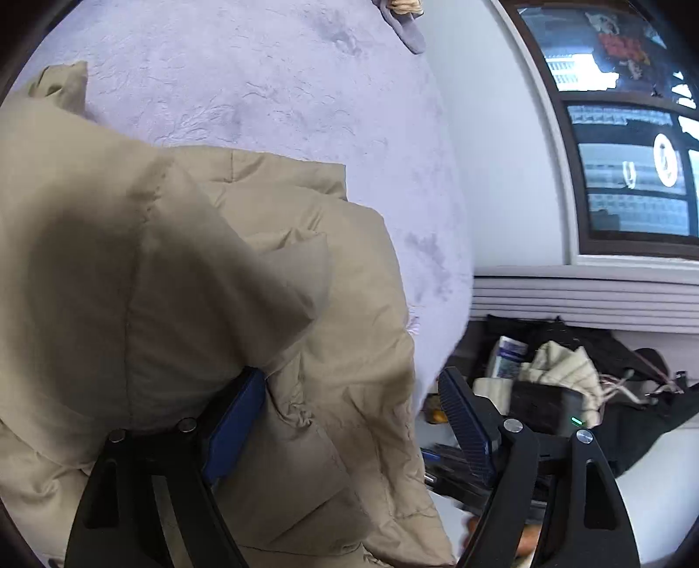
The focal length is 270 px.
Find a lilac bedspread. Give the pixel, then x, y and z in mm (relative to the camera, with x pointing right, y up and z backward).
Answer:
(284,88), at (-71, 225, -216)

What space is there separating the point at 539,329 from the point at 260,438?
101.3cm

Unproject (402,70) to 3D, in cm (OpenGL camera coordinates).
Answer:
(10.4, 46.2, -39.3)

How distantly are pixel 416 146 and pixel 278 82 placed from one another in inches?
11.47

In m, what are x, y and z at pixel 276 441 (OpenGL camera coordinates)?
(-0.033, -0.064, -0.107)

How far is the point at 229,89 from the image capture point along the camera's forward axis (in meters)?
0.155

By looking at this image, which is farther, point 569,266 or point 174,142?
point 569,266

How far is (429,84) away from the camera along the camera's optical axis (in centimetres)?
46.6

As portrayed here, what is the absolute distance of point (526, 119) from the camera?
27.52 inches

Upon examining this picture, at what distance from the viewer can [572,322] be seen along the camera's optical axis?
76.4cm

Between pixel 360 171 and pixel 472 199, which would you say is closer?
pixel 360 171

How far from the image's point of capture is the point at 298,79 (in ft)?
0.759

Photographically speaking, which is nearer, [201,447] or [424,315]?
[201,447]

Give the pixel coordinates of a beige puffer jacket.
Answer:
(183, 306)

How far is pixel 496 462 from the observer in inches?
2.36

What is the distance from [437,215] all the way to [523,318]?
2.202ft

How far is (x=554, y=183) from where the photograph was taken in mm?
742

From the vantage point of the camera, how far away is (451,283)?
1.731 feet

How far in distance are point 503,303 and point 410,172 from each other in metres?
0.723
